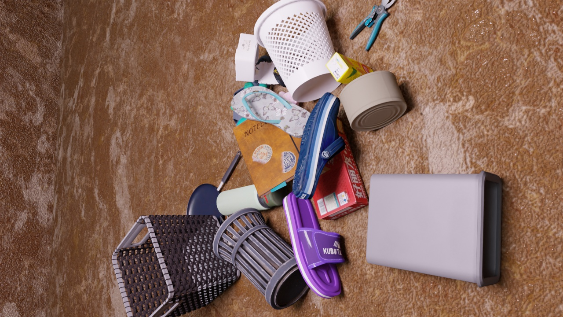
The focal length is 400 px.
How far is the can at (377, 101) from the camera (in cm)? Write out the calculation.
Edges: (344, 112), (400, 89)
Physical size across the line of sight ≈ 12.9 cm
Size in pixels = √((400 − 344)² + (112 − 89)²) = 61 px
Distance from the camera = focal length × physical size / size in pixels = 400 × 12.9 / 61 = 84.6 cm
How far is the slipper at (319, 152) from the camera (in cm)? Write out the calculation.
Edges: (335, 95), (307, 199)
Physical size across the line of sight ≈ 23.9 cm
Size in pixels = √((335 − 307)² + (199 − 95)²) = 108 px
Distance from the camera = focal length × physical size / size in pixels = 400 × 23.9 / 108 = 88.5 cm
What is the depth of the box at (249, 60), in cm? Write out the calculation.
Edges: (251, 34), (251, 82)
Physical size across the line of sight ≈ 13.4 cm
Size in pixels = 82 − 34 = 48 px
Distance from the camera = focal length × physical size / size in pixels = 400 × 13.4 / 48 = 111.7 cm
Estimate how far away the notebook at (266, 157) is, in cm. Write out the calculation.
Edges: (242, 121), (270, 191)
Physical size across the line of sight ≈ 19.0 cm
Size in pixels = √((270 − 242)² + (191 − 121)²) = 75 px
Distance from the camera = focal length × physical size / size in pixels = 400 × 19.0 / 75 = 101.3 cm
